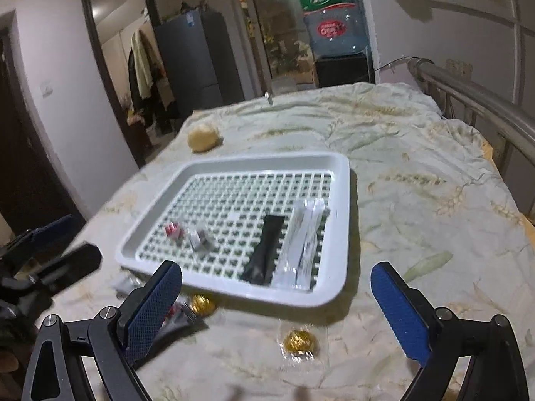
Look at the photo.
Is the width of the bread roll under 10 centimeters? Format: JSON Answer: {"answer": true}
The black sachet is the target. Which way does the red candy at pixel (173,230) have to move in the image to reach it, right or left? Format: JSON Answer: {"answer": "right"}
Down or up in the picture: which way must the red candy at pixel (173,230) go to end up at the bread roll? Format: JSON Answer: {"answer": "up"}
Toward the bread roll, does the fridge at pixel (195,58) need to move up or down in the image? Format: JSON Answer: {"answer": "down"}
